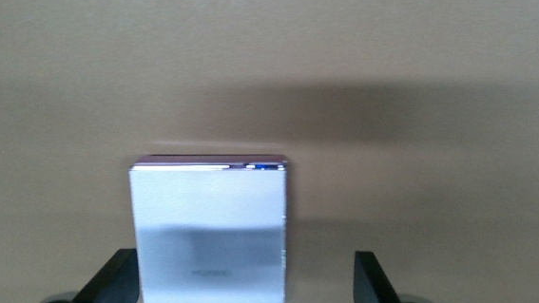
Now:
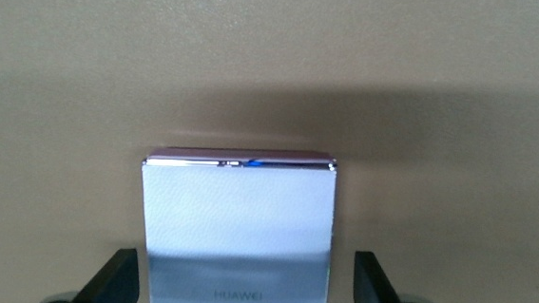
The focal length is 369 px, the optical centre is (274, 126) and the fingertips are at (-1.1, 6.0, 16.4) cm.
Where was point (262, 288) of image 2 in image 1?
[231, 267]
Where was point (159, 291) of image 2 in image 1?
[147, 270]
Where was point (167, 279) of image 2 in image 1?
[154, 261]
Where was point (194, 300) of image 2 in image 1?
[176, 278]
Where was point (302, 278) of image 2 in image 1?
[263, 258]
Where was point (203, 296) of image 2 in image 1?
[183, 274]
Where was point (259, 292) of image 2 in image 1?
[228, 270]
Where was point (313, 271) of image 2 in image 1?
[271, 252]
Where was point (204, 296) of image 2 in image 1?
[184, 274]
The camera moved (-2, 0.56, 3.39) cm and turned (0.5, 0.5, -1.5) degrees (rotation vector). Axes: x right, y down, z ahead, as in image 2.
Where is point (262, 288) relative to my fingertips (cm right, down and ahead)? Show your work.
In image 1: (231, 267)
Lens distortion: small
Without the rotation = (231, 267) rotated by (-0.5, -0.5, 1.5) degrees = (224, 270)
Parallax in x = 224 - 262 = -38 px
Pixels from centre = 224 - 274 = -50 px
Depth = (focal length * move right - pixels from centre * move ahead) / parallax = (369 * (-2) - (-50) * 3.39) / (-38) = (-738 - (-169.5)) / (-38) = -568.5 / (-38) = 15.0 cm
Right of the camera = (x - centre x) * depth / focal length = (262 - 274) * 15.0 / 369 = -0.5 cm
Down from the camera = (y - centre y) * depth / focal length = (288 - 126) * 15.0 / 369 = 6.6 cm
Offset = (right, down, depth) - fingertips = (-0.5, 6.6, 15.0) - (-1.1, 6.0, 16.4) = (0.6, 0.6, -1.4) cm
Between the fingers? yes
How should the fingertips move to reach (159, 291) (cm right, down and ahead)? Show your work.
In image 1: (147, 270)
Lens distortion: small
Without the rotation = (147, 270) rotated by (-0.5, -0.5, 1.5) degrees = (139, 271)
Parallax in x = 139 - 159 = -20 px
Pixels from centre = 139 - 274 = -135 px
Depth = (focal length * move right - pixels from centre * move ahead) / parallax = (369 * (-2) - (-135) * 3.39) / (-20) = (-738 - (-457.65)) / (-20) = -280.35 / (-20) = 14.0 cm
Right of the camera = (x - centre x) * depth / focal length = (159 - 274) * 14.0 / 369 = -4.4 cm
Down from the camera = (y - centre y) * depth / focal length = (291 - 126) * 14.0 / 369 = 6.3 cm
Offset = (right, down, depth) - fingertips = (-4.4, 6.3, 14.0) - (-1.1, 6.0, 16.4) = (-3.3, 0.3, -2.4) cm
Between the fingers? maybe
